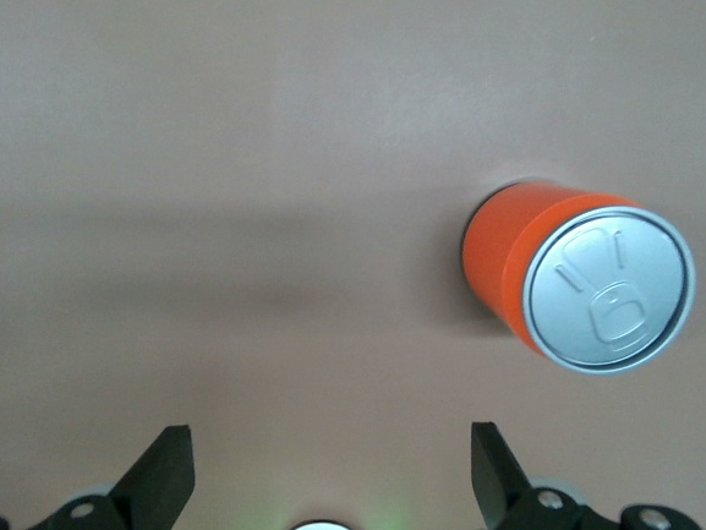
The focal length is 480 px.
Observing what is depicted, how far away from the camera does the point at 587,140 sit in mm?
597

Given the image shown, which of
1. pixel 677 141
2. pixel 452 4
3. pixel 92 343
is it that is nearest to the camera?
pixel 452 4

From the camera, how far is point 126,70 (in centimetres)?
57.6

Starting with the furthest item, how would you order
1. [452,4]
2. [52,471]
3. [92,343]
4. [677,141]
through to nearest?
[52,471] > [92,343] > [677,141] > [452,4]

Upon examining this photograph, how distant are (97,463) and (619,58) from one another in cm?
90.8

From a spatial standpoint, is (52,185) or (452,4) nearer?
(452,4)

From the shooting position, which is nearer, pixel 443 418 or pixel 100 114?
pixel 100 114

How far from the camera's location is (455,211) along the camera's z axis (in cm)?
61.9

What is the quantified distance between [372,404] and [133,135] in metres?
0.483

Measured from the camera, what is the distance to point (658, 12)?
1.841 feet

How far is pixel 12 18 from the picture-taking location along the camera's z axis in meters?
0.562

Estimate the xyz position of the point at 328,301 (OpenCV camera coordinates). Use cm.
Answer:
(-3.3, 5.0, 64.8)

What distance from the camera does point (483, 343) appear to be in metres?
0.664

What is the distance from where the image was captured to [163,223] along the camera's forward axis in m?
0.622

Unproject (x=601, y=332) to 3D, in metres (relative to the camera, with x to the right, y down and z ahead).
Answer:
(0.234, 0.063, 0.439)

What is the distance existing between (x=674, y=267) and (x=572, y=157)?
0.228m

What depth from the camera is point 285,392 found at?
2.231ft

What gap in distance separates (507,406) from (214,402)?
42.3 centimetres

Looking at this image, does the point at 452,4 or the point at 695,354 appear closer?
the point at 452,4

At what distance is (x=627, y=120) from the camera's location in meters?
0.592

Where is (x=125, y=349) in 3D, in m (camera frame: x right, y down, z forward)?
(-0.316, 0.117, 0.663)

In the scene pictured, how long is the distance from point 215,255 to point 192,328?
0.363 feet

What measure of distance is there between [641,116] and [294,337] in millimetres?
541
